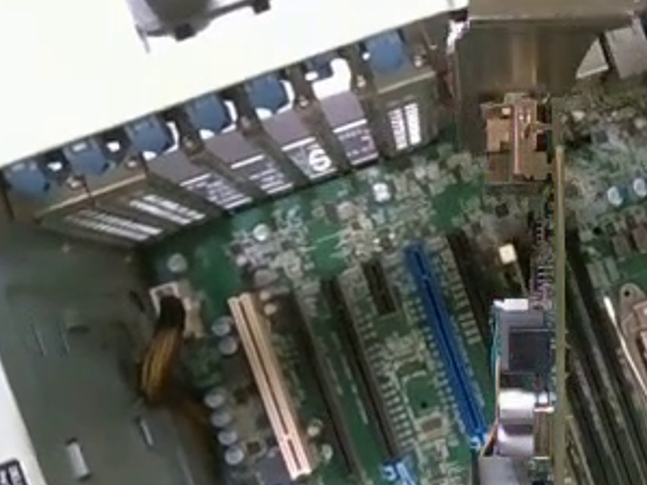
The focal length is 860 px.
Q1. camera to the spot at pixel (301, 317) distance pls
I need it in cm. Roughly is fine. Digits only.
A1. 39

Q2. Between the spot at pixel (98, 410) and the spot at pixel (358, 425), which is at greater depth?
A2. spot at pixel (358, 425)

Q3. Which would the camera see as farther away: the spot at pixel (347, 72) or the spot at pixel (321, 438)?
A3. spot at pixel (321, 438)

